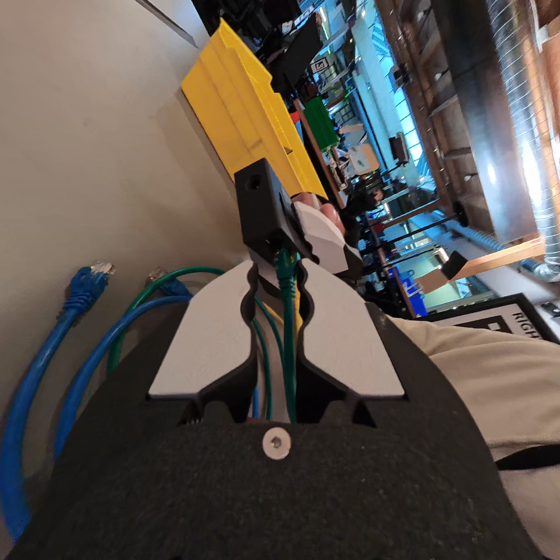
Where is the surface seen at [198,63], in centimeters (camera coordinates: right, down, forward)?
(-11.5, -30.5, 33.1)

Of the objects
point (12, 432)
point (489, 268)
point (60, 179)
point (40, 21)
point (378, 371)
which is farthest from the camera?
point (489, 268)

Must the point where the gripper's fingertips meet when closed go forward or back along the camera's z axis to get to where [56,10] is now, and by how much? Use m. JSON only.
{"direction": "forward", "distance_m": 0.071}

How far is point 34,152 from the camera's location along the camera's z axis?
0.515ft

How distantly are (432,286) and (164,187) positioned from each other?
2.582 metres

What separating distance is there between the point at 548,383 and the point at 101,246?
0.509 meters

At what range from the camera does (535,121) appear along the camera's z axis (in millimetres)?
2561

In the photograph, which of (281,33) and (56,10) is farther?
(281,33)

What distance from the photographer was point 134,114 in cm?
25.2

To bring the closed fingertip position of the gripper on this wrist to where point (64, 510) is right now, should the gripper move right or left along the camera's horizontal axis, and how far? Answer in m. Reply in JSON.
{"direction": "left", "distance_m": 0.039}

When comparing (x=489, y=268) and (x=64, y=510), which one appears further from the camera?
(x=489, y=268)

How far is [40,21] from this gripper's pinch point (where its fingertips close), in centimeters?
29.2

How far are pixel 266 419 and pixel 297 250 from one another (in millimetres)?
193

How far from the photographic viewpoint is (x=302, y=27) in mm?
1618

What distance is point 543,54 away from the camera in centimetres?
268.0

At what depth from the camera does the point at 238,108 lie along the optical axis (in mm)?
336

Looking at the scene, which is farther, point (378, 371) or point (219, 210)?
point (219, 210)

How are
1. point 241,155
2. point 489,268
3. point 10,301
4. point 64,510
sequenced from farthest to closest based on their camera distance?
1. point 489,268
2. point 241,155
3. point 10,301
4. point 64,510

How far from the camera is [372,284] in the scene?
3528 millimetres

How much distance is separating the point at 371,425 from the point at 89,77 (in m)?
0.340

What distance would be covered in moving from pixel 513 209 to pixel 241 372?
4877mm

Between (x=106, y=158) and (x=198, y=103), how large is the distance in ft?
0.732

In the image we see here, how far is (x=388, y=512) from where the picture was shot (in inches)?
1.59

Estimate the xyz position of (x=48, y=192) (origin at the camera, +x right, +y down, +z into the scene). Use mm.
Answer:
(-153, -58, 155)

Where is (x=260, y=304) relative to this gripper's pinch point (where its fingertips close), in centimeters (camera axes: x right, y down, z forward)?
(-2.3, 4.1, 15.2)

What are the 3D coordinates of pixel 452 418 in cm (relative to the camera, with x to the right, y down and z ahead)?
(4.2, 3.3, 5.7)

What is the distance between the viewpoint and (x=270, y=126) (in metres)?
0.332
